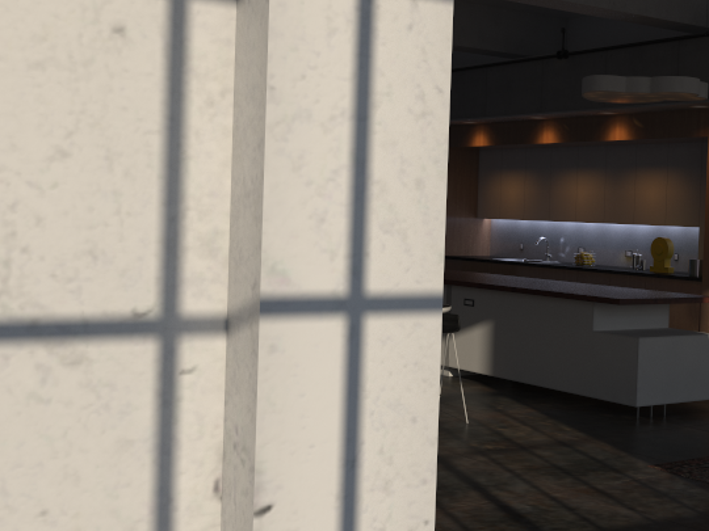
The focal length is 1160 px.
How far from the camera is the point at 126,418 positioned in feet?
7.07

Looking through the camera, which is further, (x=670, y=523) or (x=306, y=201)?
(x=670, y=523)

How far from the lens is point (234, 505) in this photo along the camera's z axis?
7.25 feet

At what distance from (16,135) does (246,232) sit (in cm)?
43

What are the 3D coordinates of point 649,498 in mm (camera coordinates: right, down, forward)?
(1676, 1334, 6500)

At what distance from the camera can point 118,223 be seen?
2.12 meters

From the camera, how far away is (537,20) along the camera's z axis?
1347cm

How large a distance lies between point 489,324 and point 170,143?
28.5 feet

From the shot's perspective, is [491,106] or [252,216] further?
[491,106]

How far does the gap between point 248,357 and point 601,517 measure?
4368 mm

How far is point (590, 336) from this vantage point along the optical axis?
949 centimetres

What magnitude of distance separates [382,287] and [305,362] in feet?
0.70

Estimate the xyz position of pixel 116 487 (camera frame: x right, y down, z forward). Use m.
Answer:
(-0.42, 0.40, 2.15)

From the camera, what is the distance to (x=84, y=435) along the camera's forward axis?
2.12 m

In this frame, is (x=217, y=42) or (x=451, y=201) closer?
(x=217, y=42)

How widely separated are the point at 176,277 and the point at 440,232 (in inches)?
20.5

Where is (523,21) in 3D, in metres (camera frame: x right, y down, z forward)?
(1.95, -2.84, 13.35)

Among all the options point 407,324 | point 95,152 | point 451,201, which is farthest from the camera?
point 451,201

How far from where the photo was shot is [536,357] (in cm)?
1009

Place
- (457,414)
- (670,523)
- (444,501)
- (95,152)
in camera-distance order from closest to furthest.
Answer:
(95,152) → (670,523) → (444,501) → (457,414)

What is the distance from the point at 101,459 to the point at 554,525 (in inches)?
165

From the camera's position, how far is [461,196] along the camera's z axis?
15.1 metres

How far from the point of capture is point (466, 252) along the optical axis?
15170 mm
